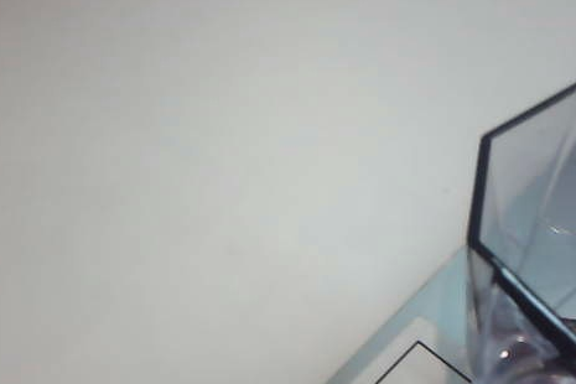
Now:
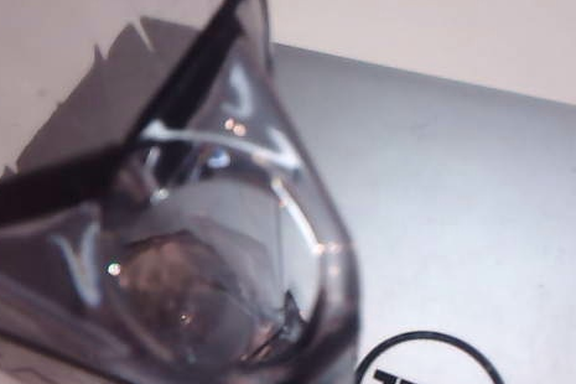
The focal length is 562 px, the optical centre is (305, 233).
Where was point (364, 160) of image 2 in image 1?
out of view
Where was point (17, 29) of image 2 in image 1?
[447, 105]
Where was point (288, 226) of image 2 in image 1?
out of view
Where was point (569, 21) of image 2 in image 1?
out of view
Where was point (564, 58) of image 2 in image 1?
out of view
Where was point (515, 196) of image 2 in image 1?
out of view
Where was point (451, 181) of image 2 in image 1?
out of view
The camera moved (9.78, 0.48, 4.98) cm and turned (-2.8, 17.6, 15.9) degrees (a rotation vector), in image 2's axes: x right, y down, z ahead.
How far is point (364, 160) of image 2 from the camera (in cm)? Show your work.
Match in image 1: out of view, so can't triangulate
Estimated depth ≈ 18.8 cm
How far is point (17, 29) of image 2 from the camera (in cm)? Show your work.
Match in image 1: (447, 105)
Lens distortion: small
With the camera's turn undone = (447, 105) rotated by (2.8, -17.6, -15.9) degrees = (230, 69)
Parallax in x = 230 − 17 = 213 px
Pixels from centre = 230 − 305 = -75 px
Depth = (focal length × move right − pixels from centre × move ahead) / parallax = (562 × 9.78 − (-75) × 4.98) / 213 = (5496.36 − (-373.5)) / 213 = 5869.86 / 213 = 27.6 cm
